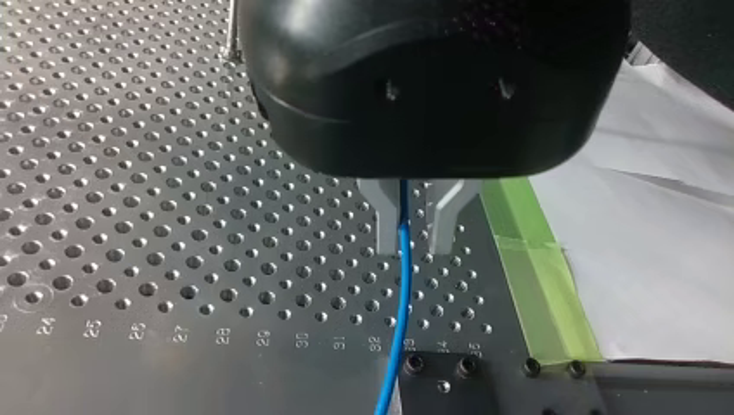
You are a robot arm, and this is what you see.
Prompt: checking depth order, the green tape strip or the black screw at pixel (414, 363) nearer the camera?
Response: the black screw

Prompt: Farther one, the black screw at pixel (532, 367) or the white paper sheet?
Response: the white paper sheet

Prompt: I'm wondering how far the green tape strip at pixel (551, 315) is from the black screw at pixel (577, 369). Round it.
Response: approx. 4 cm

